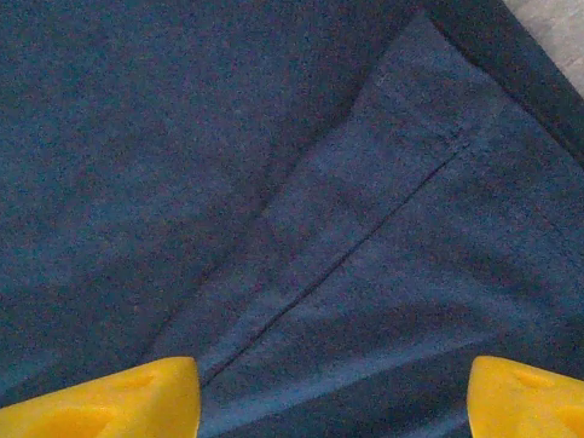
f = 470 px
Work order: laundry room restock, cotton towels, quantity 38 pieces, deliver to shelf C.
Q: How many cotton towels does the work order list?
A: The work order lists 38 pieces.
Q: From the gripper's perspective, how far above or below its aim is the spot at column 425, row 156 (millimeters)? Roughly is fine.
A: 20 up
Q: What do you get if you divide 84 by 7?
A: It's 12.
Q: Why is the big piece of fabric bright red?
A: It isn't red; it's dark blue.
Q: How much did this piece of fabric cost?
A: The photo can't show its price.
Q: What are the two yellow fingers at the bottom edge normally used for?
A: They are used for gripping and picking things up.
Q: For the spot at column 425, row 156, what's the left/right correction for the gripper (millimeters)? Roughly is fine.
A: 29 right
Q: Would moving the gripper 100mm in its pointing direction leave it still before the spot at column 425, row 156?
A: No.
